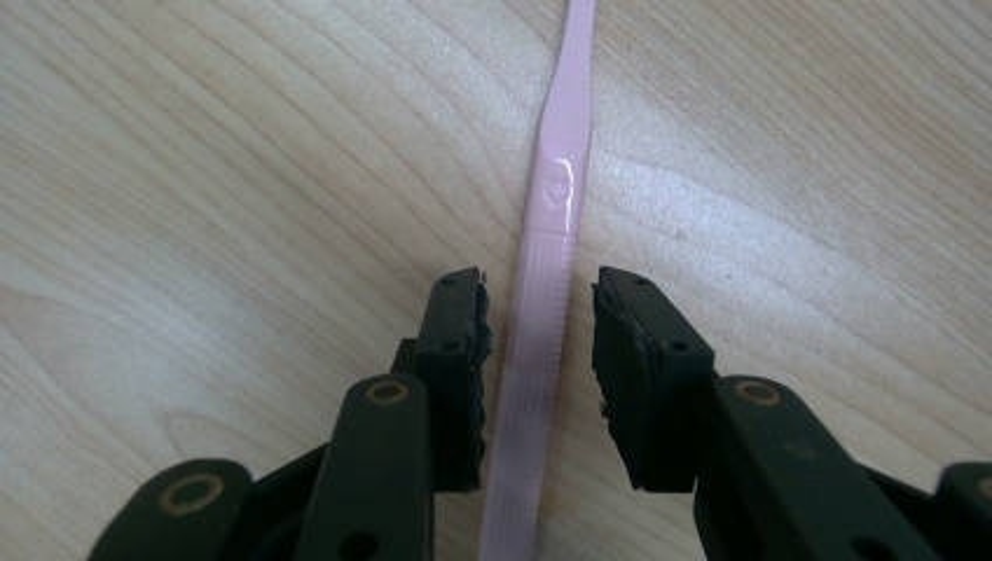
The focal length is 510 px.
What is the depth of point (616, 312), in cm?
8.6
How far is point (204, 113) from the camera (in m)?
0.125
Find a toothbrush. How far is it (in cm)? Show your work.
Position in the image: (532, 361)
Endpoints: (518, 277), (569, 285)
Apparent size = sqrt((569 - 518)^2 + (285 - 277)^2) = 52 px
Real size: about 1.2 cm
Distance from the camera = focal length * real size / apparent size = 510 * 1.2 / 52 = 11.8 cm
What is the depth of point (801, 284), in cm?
12.0
